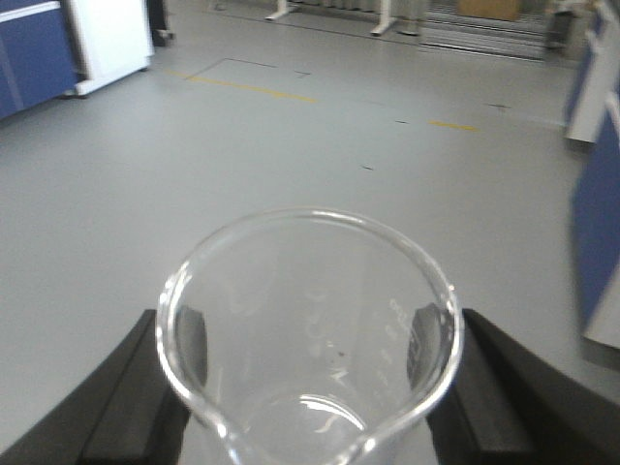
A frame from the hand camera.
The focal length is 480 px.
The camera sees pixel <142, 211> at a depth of 1.92 m.
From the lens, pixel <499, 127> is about 2.75 m away.
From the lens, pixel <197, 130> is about 2.54 m away.
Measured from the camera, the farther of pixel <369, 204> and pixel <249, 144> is pixel <249, 144>.
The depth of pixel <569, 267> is 1.76 m.
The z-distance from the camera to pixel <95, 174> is 2.13 m.
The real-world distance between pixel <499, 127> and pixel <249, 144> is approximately 1.43 m.
